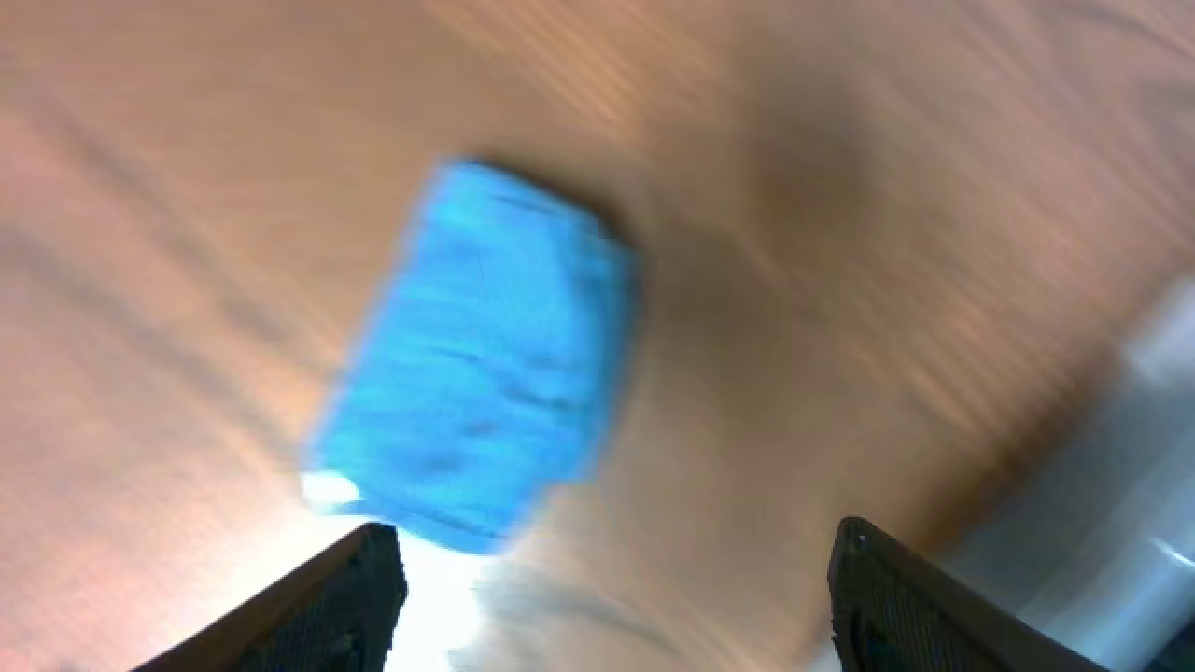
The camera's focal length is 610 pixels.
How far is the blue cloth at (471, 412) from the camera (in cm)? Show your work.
Physical size ~ 18.1 cm
Endpoints: (417, 534), (567, 202)
Size in pixels = sqrt((567 - 417)**2 + (534 - 202)**2) = 364 px
Distance = focal length * physical size / size in pixels = 610 * 18.1 / 364 = 30.3 cm
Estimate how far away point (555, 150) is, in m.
0.338
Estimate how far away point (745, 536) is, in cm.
32.0
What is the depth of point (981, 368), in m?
0.339
